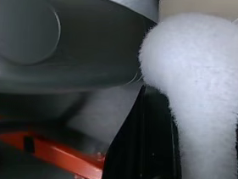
Camera-to-spot at pixel (x=169, y=140) range? Tell me briefly.
=> It's 6.7 cm away.
Quick one: the spot at pixel (x=144, y=155) or the spot at pixel (x=80, y=19), which is farther out from the camera? Tell me briefly.
=> I'd go with the spot at pixel (x=80, y=19).
How far from the camera would you say the spot at pixel (x=188, y=23) is? Tell me briefly.
=> 7.8 cm or so.
Say which is nearer to the lens: the spot at pixel (x=97, y=1) or the spot at pixel (x=168, y=28). Tell me briefly.
=> The spot at pixel (x=168, y=28) sits closer.
Estimate the distance between the camera and the spot at pixel (x=164, y=168). Tell me briefly.
=> Somewhere near 6.2 cm.
In three-dimensional space, how far apart are the spot at pixel (x=168, y=28) and the spot at pixel (x=144, y=155)? Tell me briefly.
=> Estimated: 3.2 cm.
The spot at pixel (x=80, y=19) from the spot at pixel (x=164, y=168), distance? Tell me briefly.
=> I'd say 22.4 cm.
